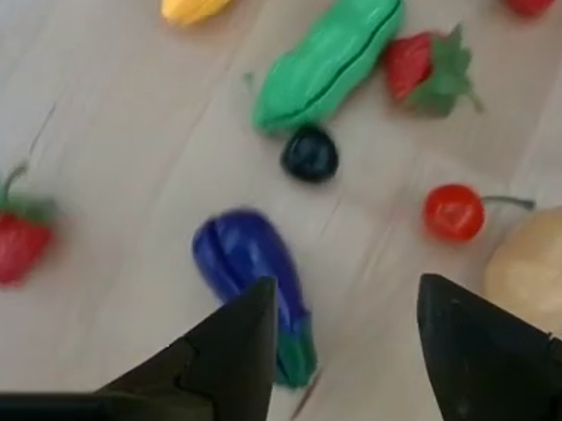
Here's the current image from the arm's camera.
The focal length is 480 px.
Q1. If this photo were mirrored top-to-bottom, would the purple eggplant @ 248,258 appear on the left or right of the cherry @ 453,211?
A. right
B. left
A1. B

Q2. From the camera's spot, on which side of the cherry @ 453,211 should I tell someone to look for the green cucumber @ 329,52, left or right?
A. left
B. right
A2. A

